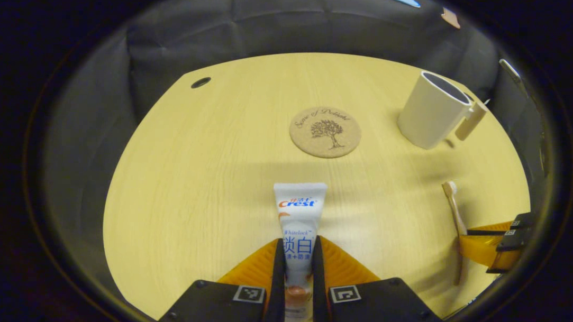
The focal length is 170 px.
Are the camera and point (x=324, y=291) separated by more than 0.1 metres?
A. Yes
B. No
Answer:
B. No
Is point (x=409, y=72) nearer than 0.6 metres to the camera or not?
A. No
B. Yes
Answer:
B. Yes
How far do you reckon point (x=397, y=66) is from the cup at (x=433, y=110)?
A. 0.179 metres
B. 0.356 metres
C. 0.706 metres
Answer:
B. 0.356 metres
